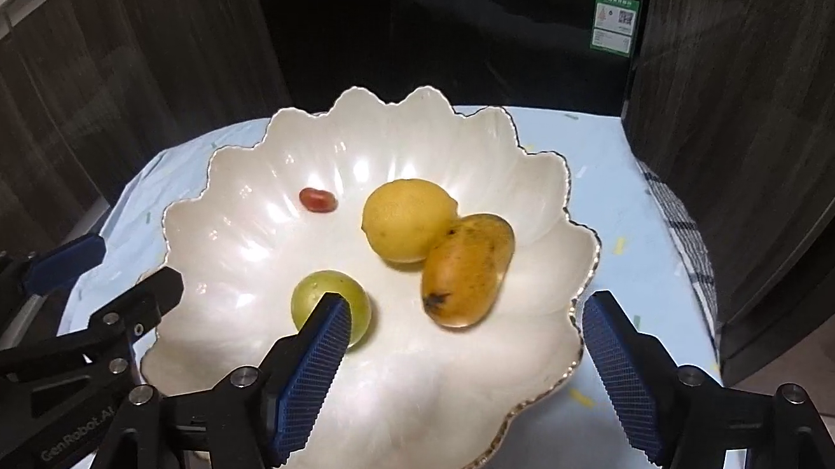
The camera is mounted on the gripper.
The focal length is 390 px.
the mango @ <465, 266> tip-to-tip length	0.072m.
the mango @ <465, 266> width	0.045m.
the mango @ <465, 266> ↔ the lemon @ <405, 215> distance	0.047m.
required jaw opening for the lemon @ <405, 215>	0.050m.
